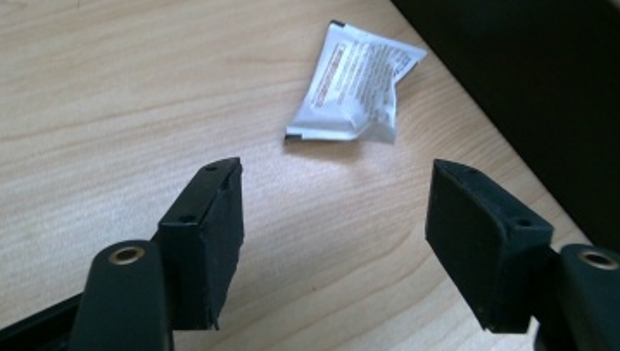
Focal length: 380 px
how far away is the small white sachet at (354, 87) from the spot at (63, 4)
12.7 centimeters.
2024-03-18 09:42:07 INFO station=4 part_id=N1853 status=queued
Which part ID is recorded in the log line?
N1853
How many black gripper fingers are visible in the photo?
Two black gripper fingers are visible.
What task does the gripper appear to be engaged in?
The open gripper appears to be approaching a small packet in order to pick it up.
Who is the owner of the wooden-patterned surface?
The photo does not show who owns the surface, so this cannot be determined.
